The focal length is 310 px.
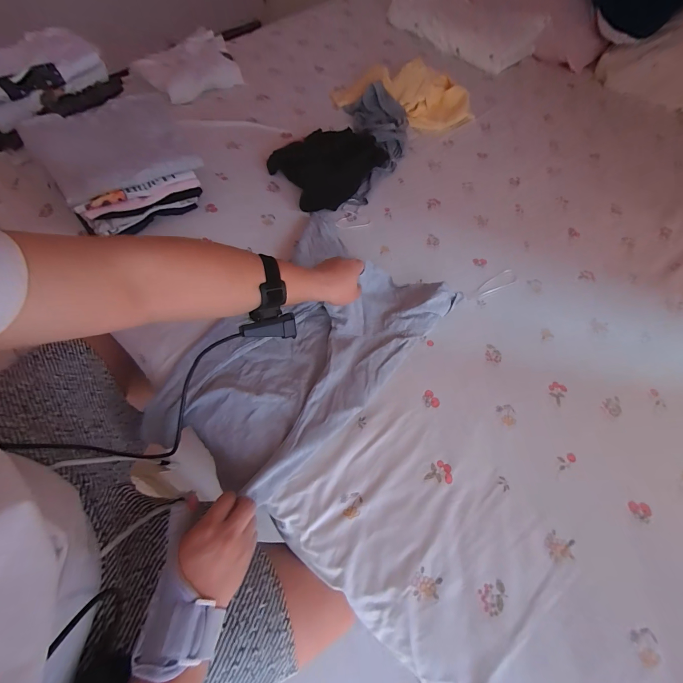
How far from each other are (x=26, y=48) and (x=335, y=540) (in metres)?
1.126

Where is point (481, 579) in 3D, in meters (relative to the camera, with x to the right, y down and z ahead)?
(0.166, 0.283, 0.369)

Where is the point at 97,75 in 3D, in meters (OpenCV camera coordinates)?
(-0.514, -0.558, 0.653)

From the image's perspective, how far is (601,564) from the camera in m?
0.376

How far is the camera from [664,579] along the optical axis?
0.368 m

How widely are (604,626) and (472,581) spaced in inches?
5.68

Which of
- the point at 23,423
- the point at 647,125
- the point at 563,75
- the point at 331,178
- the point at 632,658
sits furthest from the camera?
the point at 563,75

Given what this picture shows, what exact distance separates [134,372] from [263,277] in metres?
0.486

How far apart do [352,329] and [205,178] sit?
49.4 centimetres

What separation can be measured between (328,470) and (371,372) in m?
0.155

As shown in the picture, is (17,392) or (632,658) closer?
(632,658)

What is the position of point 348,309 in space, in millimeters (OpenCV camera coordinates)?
(12, -54, 528)

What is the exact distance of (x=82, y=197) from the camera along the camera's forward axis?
0.520 meters

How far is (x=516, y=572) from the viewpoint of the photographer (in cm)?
37.3

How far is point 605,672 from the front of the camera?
33.1 centimetres

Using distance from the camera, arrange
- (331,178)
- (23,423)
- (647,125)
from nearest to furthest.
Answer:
(23,423) < (331,178) < (647,125)

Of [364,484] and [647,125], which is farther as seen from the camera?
[647,125]

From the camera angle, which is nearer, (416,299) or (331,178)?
(416,299)

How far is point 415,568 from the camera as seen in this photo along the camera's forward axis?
0.375m

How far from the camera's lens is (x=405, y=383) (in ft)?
1.609

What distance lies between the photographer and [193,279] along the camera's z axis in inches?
13.22

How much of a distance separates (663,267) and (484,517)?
0.649 m

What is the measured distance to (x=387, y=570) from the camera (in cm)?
37.7
